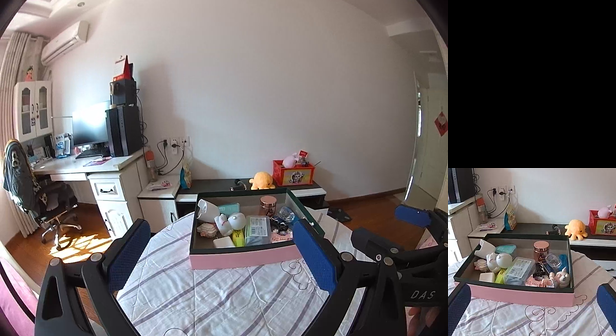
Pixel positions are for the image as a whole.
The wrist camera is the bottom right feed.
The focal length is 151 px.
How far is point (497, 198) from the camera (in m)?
1.47
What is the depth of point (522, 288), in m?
0.30
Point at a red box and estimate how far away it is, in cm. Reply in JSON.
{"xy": [608, 226], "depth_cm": 120.6}
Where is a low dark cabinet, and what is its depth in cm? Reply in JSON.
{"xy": [604, 241], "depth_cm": 116.2}
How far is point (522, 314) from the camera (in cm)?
29.7
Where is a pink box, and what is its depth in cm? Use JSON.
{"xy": [521, 296], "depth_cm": 30.9}
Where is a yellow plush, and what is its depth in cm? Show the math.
Location: (576, 228)
Opposite edges: (565, 230), (586, 230)
Size in the image = 586 − 565 = 21 px
True size ≈ 17.5 cm
Distance from the camera = focal length × true size / size in the image = 151 × 17.5 / 21 = 125.8 cm
